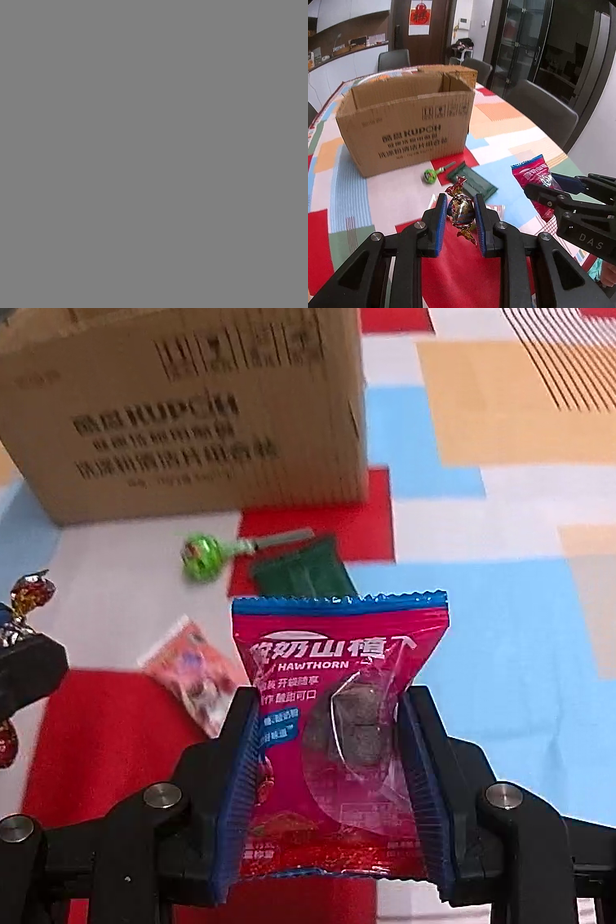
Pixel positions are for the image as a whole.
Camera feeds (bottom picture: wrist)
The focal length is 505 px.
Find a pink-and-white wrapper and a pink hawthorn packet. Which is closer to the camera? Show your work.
Pink-and-white wrapper: at (194, 678), depth: about 23.4 cm
Pink hawthorn packet: at (343, 722), depth: about 10.9 cm
Comparison: 10.9 < 23.4
Closer to the camera: pink hawthorn packet
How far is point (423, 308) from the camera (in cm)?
49.7
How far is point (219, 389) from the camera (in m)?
0.243
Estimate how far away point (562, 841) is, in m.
0.064
